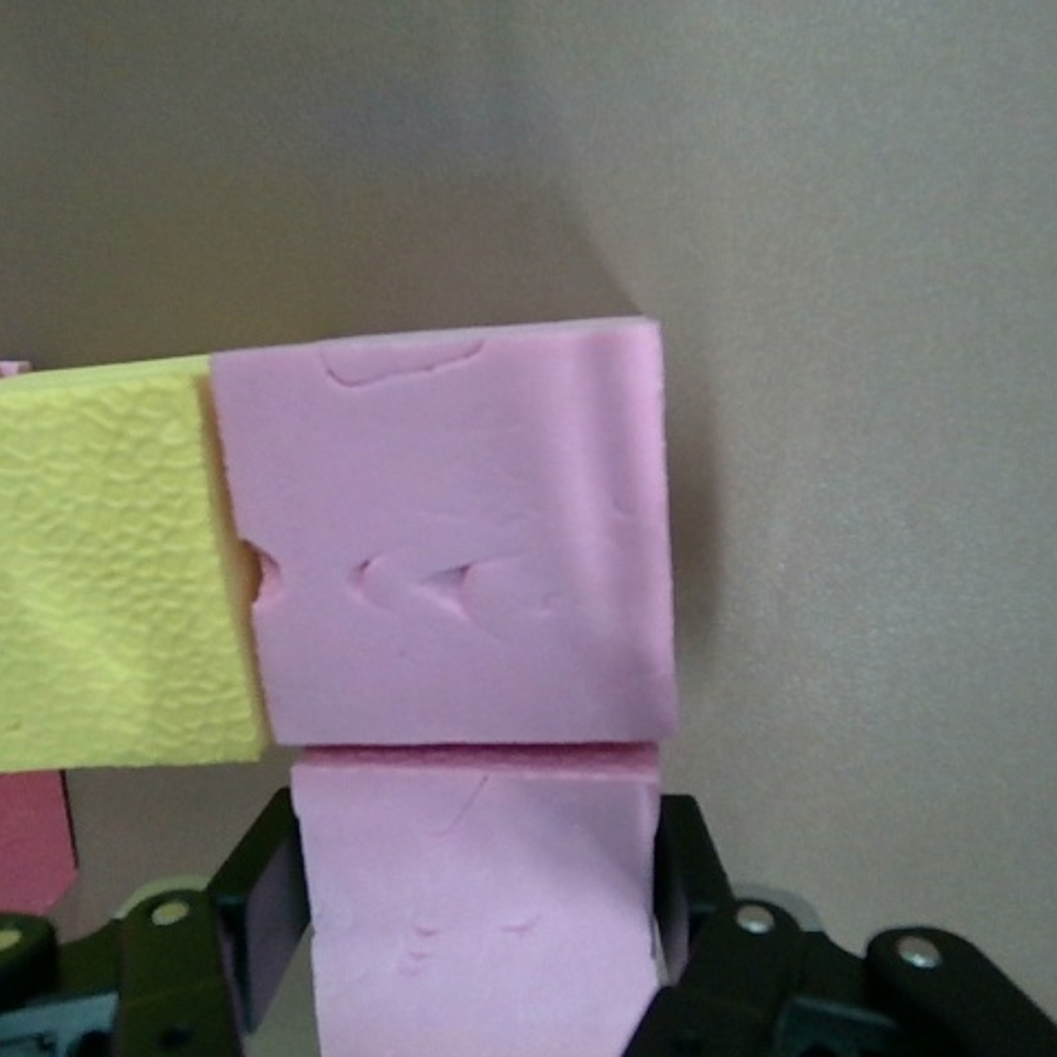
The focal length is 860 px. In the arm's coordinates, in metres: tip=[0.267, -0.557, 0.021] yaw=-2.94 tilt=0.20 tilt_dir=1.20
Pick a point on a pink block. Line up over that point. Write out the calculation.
Pink block: at (470, 921)
Going straight down, the gripper lands at: (486, 860)
Error right in the picture ≈ 0.002 m
Error up in the picture ≈ 0.007 m (as if seen from straight overhead; perspective puts the point's pixel below the landing spot)
Picture right, in the arm's axes = (cos(yaw), sin(yaw)) = (cos(-2.94), sin(-2.94)) = (-0.980, -0.200)
Picture up, in the arm's axes = (-sin(yaw), cos(yaw)) = (0.200, -0.980)
Move = error right × picture right + error up × picture up = 0.002 × (-0.980, -0.200) + 0.007 × (0.200, -0.980) = (-0.001, -0.007) m
Target = tip + move = (0.267, -0.557) + (-0.001, -0.007) = (0.266, -0.564) m
Length of the move = √((-0.001)² + (-0.007)²) = 0.007 m
Lined up before moving (within 0.02 m)? 0.007 < 0.02, so yes
